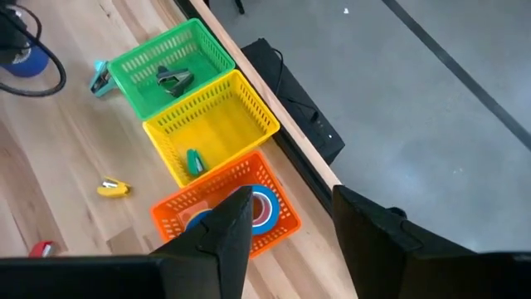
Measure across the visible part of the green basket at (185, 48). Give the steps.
True size ≈ 15.2 cm
Edge pixels: (124, 93), (215, 39)
Size in the image = sqrt((215 - 124)^2 + (93 - 39)^2) = 106 px
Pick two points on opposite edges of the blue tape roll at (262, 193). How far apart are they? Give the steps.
True size ≈ 5.7 cm
Edge pixels: (264, 186), (266, 232)
Size in the image = sqrt((266 - 264)^2 + (232 - 186)^2) = 46 px
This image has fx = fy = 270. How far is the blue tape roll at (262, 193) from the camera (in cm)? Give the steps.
Distance = focal length * true size / size in the image = 270 * 5.7 / 46 = 33.5 cm
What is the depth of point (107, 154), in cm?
40.0
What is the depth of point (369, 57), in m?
1.498
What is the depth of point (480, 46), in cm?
156.4
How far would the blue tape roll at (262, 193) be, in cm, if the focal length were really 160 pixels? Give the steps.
Distance = focal length * true size / size in the image = 160 * 5.7 / 46 = 19.8 cm
